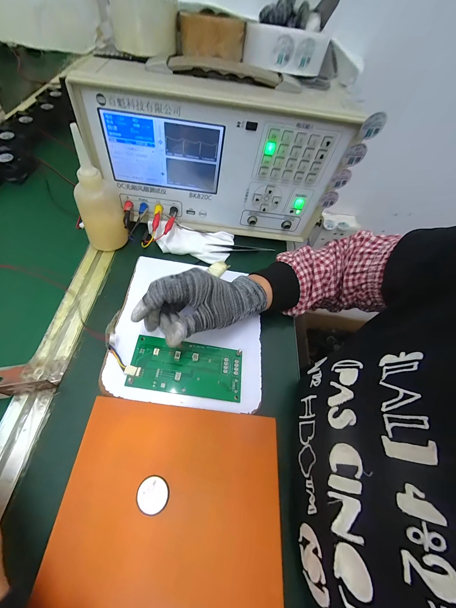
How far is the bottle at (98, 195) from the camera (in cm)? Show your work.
Edges: (71, 123), (114, 251)
Physical size across the view ≈ 19.8 cm
Apparent size = sqrt((114 - 71)^2 + (251 - 123)^2) = 135 px
Focal length ≈ 240 px
Distance from the camera = focal length * physical size / apparent size = 240 * 19.8 / 135 = 35.2 cm
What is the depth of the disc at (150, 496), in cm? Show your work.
Edges: (152, 475), (152, 516)
Physical size across the view ≈ 3.8 cm
Apparent size = 516 - 475 = 41 px
Distance from the camera = focal length * physical size / apparent size = 240 * 3.8 / 41 = 22.2 cm
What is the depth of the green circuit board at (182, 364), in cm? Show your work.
Edges: (131, 360), (241, 377)
Physical size across the view ≈ 13.6 cm
Apparent size = sqrt((241 - 131)^2 + (377 - 360)^2) = 111 px
Distance from the camera = focal length * physical size / apparent size = 240 * 13.6 / 111 = 29.4 cm
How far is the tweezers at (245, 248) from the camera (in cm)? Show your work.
Edges: (215, 251), (275, 251)
Physical size across the view ≈ 10.5 cm
Apparent size = 275 - 215 = 60 px
Distance from the camera = focal length * physical size / apparent size = 240 * 10.5 / 60 = 42.0 cm
